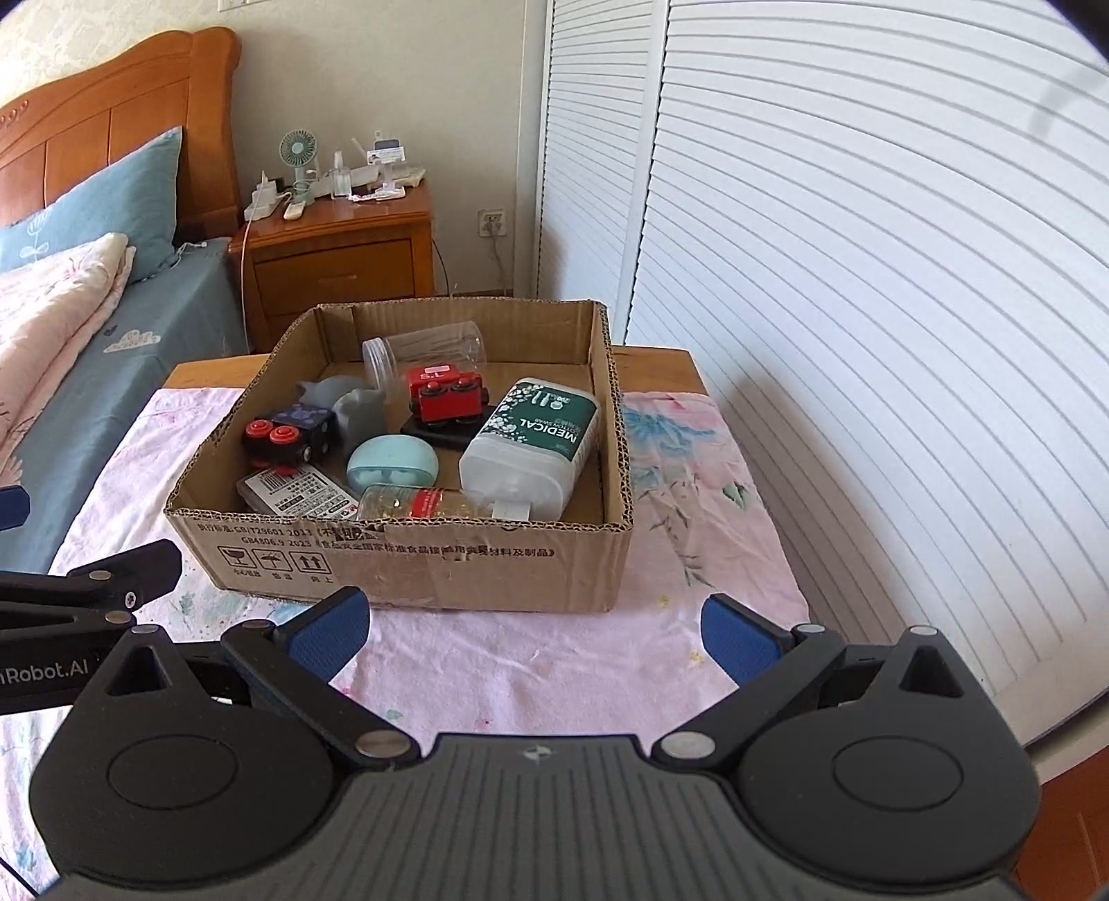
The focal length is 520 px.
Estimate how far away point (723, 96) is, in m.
0.441
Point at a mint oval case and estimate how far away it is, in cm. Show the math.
Pixel: (391, 466)
Endpoints: (345, 468), (437, 457)
Size in pixels = sqrt((437 - 345)**2 + (468 - 457)**2) = 93 px
Physical size ~ 5.9 cm
Distance = focal length * physical size / size in pixels = 520 * 5.9 / 93 = 33.0 cm
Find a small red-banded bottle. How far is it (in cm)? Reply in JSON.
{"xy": [423, 502], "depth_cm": 26.4}
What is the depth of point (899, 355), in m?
0.322
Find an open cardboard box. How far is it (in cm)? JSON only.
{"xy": [415, 562], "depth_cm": 24.7}
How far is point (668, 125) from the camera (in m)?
0.571
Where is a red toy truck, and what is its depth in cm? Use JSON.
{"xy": [443, 395], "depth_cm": 33.9}
